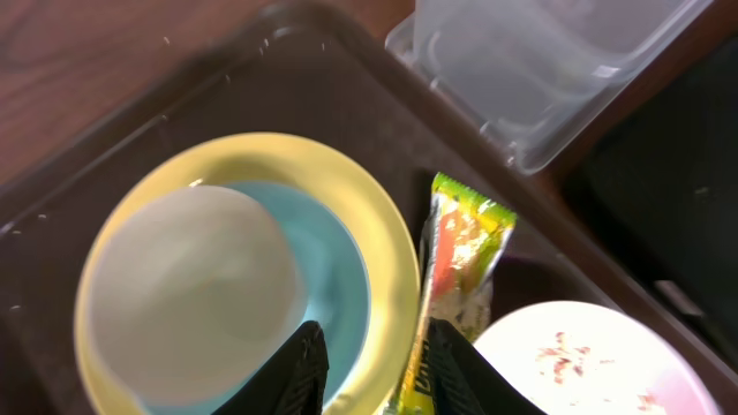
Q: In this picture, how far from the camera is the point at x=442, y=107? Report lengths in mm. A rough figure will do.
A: It's roughly 241 mm from the lens.
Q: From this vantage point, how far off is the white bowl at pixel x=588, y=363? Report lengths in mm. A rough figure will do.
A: 195 mm.
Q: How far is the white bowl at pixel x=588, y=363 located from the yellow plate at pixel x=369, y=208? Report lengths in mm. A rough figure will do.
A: Looks like 144 mm.
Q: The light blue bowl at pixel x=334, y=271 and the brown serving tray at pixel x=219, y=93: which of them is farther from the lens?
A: Probably the brown serving tray.
